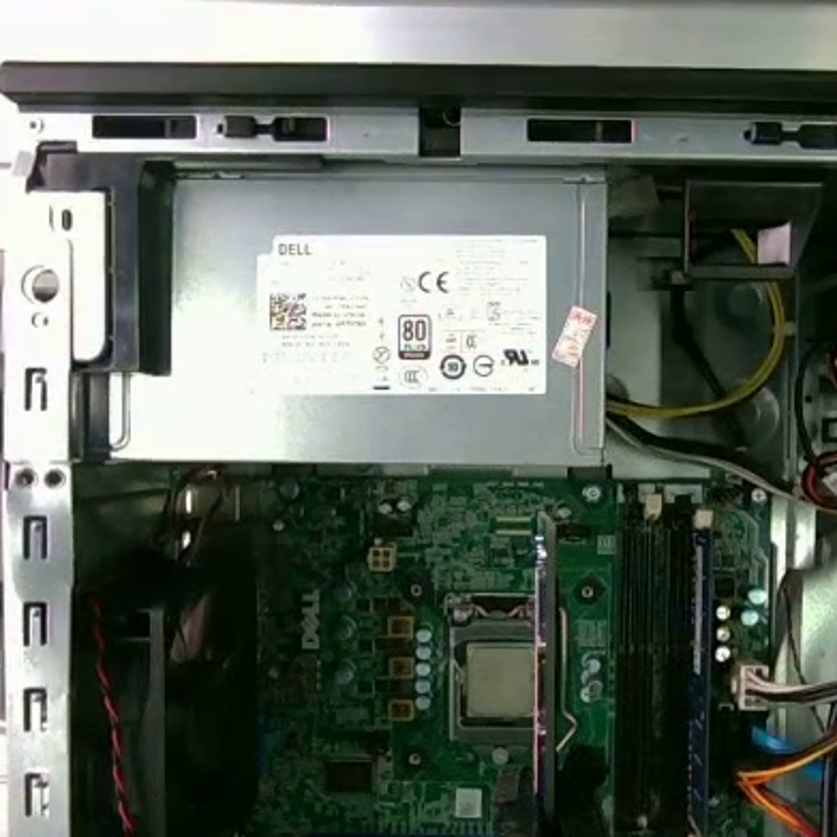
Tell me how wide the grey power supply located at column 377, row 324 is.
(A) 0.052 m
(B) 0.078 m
B
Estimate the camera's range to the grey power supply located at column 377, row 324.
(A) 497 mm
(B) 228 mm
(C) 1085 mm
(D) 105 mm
B
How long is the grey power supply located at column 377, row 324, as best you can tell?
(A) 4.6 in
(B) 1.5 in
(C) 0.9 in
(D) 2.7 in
A
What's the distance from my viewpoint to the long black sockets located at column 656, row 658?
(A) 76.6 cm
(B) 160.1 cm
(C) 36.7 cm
C
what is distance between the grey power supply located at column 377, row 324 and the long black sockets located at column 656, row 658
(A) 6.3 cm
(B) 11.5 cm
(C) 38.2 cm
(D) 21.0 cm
D
